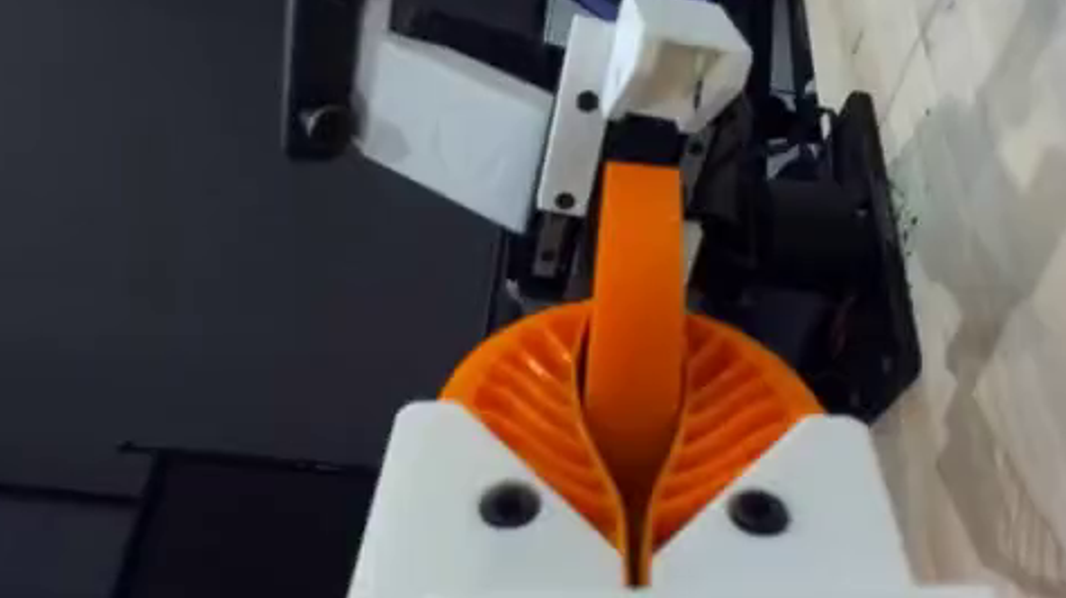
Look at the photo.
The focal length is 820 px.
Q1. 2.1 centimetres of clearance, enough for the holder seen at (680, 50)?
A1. no

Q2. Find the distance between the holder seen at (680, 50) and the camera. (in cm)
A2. 25.3

